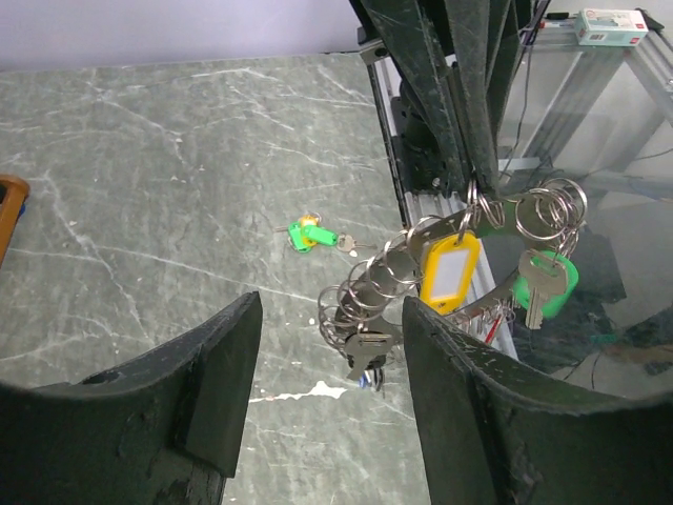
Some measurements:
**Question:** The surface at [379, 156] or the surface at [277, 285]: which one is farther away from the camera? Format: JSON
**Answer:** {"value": "surface at [379, 156]"}

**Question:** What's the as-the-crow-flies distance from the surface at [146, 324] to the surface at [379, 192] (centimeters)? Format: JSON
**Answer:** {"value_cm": 35.1}

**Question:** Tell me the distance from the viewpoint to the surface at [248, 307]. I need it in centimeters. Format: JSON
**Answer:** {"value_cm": 13.1}

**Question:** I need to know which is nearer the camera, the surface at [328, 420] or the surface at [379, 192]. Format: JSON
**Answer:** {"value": "surface at [328, 420]"}

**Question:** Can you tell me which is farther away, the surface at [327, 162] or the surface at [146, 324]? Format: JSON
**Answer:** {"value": "surface at [327, 162]"}

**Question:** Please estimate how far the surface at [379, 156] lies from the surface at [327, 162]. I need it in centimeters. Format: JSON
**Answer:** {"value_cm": 8.0}

